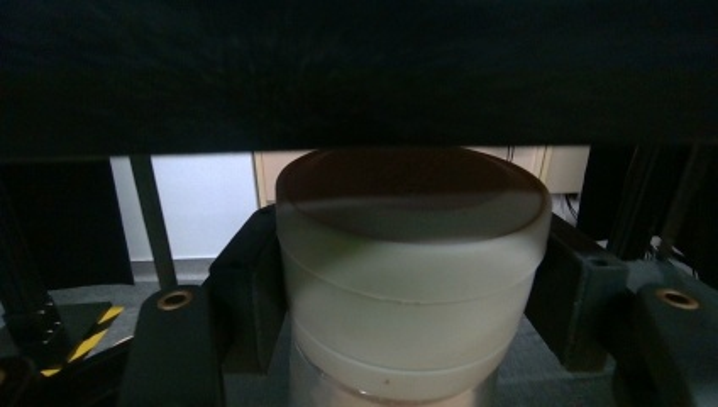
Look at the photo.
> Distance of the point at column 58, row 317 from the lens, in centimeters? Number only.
115.8
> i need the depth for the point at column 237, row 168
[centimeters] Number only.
138.0
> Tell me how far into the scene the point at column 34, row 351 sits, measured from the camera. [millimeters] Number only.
1062
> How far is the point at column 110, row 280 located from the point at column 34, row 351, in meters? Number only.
0.258
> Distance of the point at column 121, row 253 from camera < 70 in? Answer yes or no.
yes
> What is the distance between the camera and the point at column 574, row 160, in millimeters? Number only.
1498
